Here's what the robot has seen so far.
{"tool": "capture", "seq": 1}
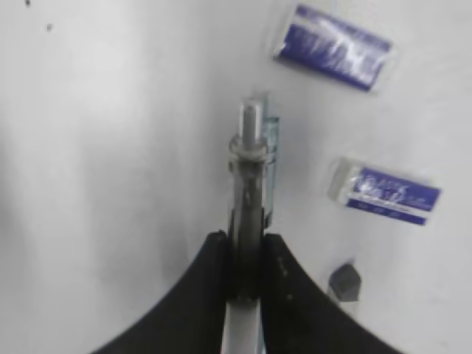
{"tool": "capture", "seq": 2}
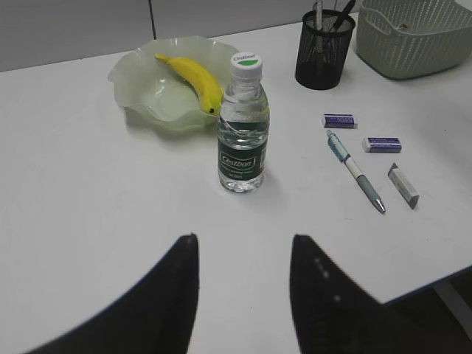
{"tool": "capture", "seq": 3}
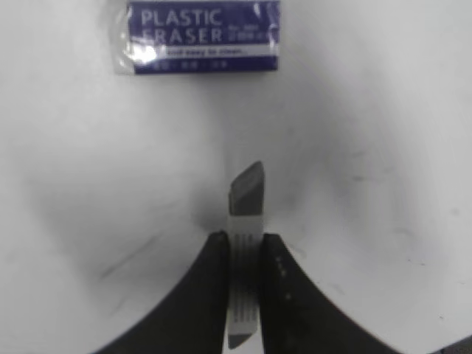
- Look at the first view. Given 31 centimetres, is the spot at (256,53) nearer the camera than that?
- Yes
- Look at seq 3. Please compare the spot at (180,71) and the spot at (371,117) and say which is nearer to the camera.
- The spot at (180,71)
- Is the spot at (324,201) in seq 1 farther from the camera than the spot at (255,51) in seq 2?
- No
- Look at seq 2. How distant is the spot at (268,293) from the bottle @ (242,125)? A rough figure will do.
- 17 centimetres
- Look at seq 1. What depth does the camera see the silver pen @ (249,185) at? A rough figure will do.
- 10 centimetres
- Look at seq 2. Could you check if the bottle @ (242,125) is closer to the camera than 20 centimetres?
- No
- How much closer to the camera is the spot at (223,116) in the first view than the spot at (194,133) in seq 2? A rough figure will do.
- 36 centimetres
